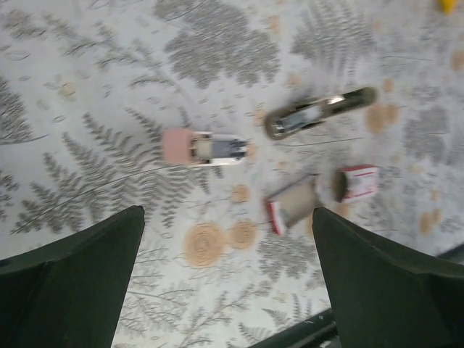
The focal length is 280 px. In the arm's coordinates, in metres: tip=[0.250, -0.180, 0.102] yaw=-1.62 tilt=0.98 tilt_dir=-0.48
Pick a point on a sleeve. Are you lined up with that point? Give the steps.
Sleeve: at (357, 181)
Where the gripper would land if lowered vertically: (166, 198)
Offset right in the image ≈ 0.230 m
Offset up in the image ≈ 0.010 m
Image right, in the arm's axes = (cos(yaw), sin(yaw)) = (cos(-1.62), sin(-1.62)) = (-0.049, -0.999)
Image up, in the arm's axes = (-sin(yaw), cos(yaw)) = (0.999, -0.049)
Move = offset right × image right + offset up × image up = 0.230 × (-0.049, -0.999) + 0.010 × (0.999, -0.049) = (-0.001, -0.230) m
Target = tip + move = (0.250, -0.180) + (-0.001, -0.230) = (0.249, -0.410) m
Length of the move = √((-0.001)² + (-0.230)²) = 0.230 m
Lined up (within 0.02 m)? 0.230 ≥ 0.02, so no
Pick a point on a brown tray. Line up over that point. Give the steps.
Brown tray: at (293, 203)
Where the gripper would land if lowered vertically: (166, 198)
Offset right in the image ≈ 0.141 m
Offset up in the image ≈ -0.012 m
Image right, in the arm's axes = (cos(yaw), sin(yaw)) = (cos(-1.62), sin(-1.62)) = (-0.049, -0.999)
Image up, in the arm's axes = (-sin(yaw), cos(yaw)) = (0.999, -0.049)
Move = offset right × image right + offset up × image up = 0.141 × (-0.049, -0.999) + (-0.012) × (0.999, -0.049) = (-0.019, -0.140) m
Target = tip + move = (0.250, -0.180) + (-0.019, -0.140) = (0.231, -0.320) m
Length of the move = √((-0.019)² + (-0.140)²) = 0.141 m
Already lined up (within 0.02 m)? 0.141 ≥ 0.02, so no
